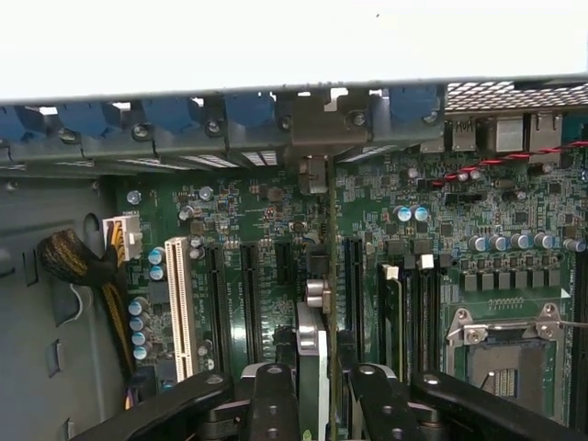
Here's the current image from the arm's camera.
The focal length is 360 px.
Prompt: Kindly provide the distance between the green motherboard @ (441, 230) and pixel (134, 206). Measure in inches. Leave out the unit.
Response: 7.1

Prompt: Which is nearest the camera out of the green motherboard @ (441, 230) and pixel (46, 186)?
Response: pixel (46, 186)

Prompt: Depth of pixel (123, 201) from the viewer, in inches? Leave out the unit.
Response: 8.2

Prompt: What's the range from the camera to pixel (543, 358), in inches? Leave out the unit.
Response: 8.9

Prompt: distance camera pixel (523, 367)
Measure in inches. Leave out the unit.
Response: 8.9

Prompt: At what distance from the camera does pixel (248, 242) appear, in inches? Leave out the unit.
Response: 8.4

